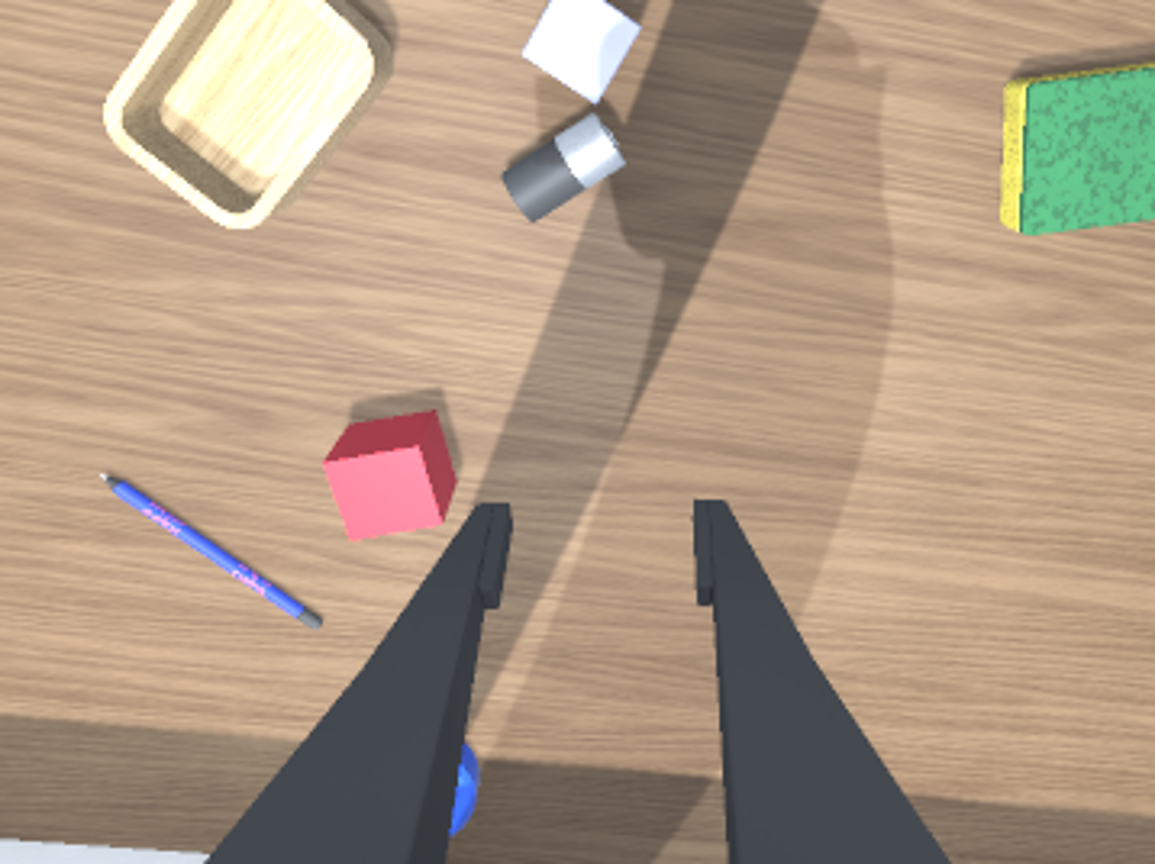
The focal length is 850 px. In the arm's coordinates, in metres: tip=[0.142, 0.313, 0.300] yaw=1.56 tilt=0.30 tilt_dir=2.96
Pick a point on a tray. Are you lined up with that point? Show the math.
Tray: pixel (246, 85)
Where the gripper would land: (608, 195)
Offset right in the image ≈ -0.155 m
Offset up in the image ≈ 0.051 m
Image right, in the arm's axes = (cos(yaw), sin(yaw)) = (cos(1.56), sin(1.56)) = (0.011, 1.000)
Image up, in the arm's axes = (-sin(yaw), cos(yaw)) = (-1.000, 0.011)
Move = offset right · image right + offset up · image up = -0.155 · (0.011, 1.000) + 0.051 · (-1.000, 0.011) = (-0.053, -0.154) m
Goal = tip + move = (0.142, 0.313) + (-0.053, -0.154) = (0.089, 0.159) m
Length of the move = √((-0.053)² + (-0.154)²) = 0.163 m
Lined up (within 0.02 m)? 0.163 ≥ 0.02, so no
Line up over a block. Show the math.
Block: pixel (582, 40)
Where the gripper would land: (608, 195)
Offset right in the image ≈ -0.008 m
Offset up in the image ≈ 0.068 m
Image right, in the arm's axes = (cos(yaw), sin(yaw)) = (cos(1.56), sin(1.56)) = (0.011, 1.000)
Image up, in the arm's axes = (-sin(yaw), cos(yaw)) = (-1.000, 0.011)
Move = offset right · image right + offset up · image up = -0.008 · (0.011, 1.000) + 0.068 · (-1.000, 0.011) = (-0.068, -0.007) m
Goal = tip + move = (0.142, 0.313) + (-0.068, -0.007) = (0.074, 0.306) m
Length of the move = √((-0.068)² + (-0.007)²) = 0.068 m
Lined up before the move (within 0.02 m)? 0.068 ≥ 0.02, so no
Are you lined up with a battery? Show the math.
Battery: pixel (562, 169)
Where the gripper would land: (608, 195)
Offset right in the image ≈ -0.019 m
Offset up in the image ≈ 0.016 m
Image right, in the arm's axes = (cos(yaw), sin(yaw)) = (cos(1.56), sin(1.56)) = (0.011, 1.000)
Image up, in the arm's axes = (-sin(yaw), cos(yaw)) = (-1.000, 0.011)
Move = offset right · image right + offset up · image up = -0.019 · (0.011, 1.000) + 0.016 · (-1.000, 0.011) = (-0.016, -0.019) m
Goal = tip + move = (0.142, 0.313) + (-0.016, -0.019) = (0.126, 0.294) m
Length of the move = √((-0.016)² + (-0.019)²) = 0.025 m
Lined up (within 0.02 m)? 0.025 ≥ 0.02, so no
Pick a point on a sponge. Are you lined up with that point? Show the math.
Sponge: pixel (1127, 143)
Where the gripper would land: (608, 195)
Offset right in the image ≈ 0.232 m
Offset up in the image ≈ 0.023 m
Image right, in the arm's axes = (cos(yaw), sin(yaw)) = (cos(1.56), sin(1.56)) = (0.011, 1.000)
Image up, in the arm's axes = (-sin(yaw), cos(yaw)) = (-1.000, 0.011)
Move = offset right · image right + offset up · image up = 0.232 · (0.011, 1.000) + 0.023 · (-1.000, 0.011) = (-0.020, 0.232) m
Goal = tip + move = (0.142, 0.313) + (-0.020, 0.232) = (0.122, 0.545) m
Length of the move = √((-0.020)² + 0.232²) = 0.233 m
Lined up (within 0.02 m)? 0.233 ≥ 0.02, so no
